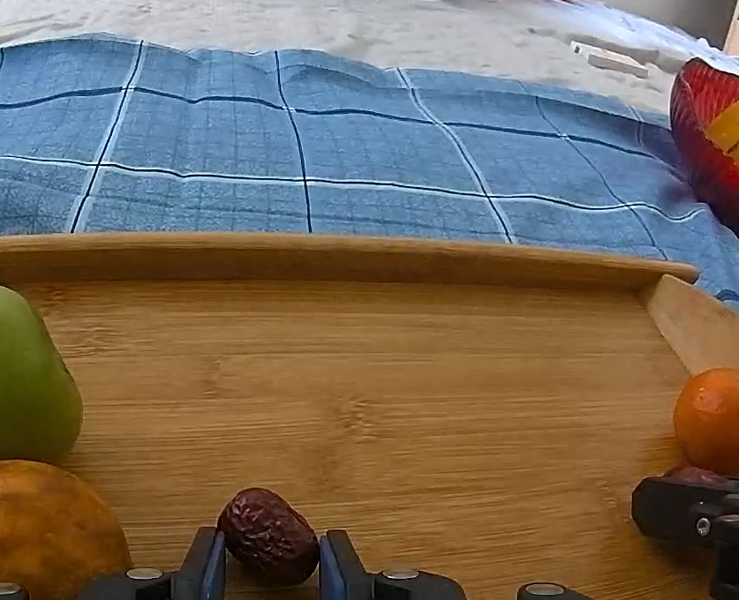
Q: Distance from camera to the point at (441, 10): does it exceed 2 m?
A: Yes
B: No
A: B
Q: How much distance lies between the point at (425, 296) and the point at (604, 175), point to point?
A: 0.25 m
B: 0.15 m
A: A
Q: distance from camera to the point at (335, 409)?
A: 0.21 m
B: 0.11 m
A: A
Q: Depth order question: does the point at (288, 352) come after the point at (679, 16) going away from the camera?
A: Yes
B: No
A: B
Q: Depth to the point at (604, 175), please.
A: 0.14 m
B: 0.25 m
C: 0.45 m
A: C
Q: How far from the camera would you say the point at (590, 562) is?
A: 0.81 m
B: 0.39 m
C: 0.19 m
D: 0.09 m
A: C
Q: Given 0.14 m, is the point at (425, 296) nearer the camera than that?
A: No
B: Yes
A: A
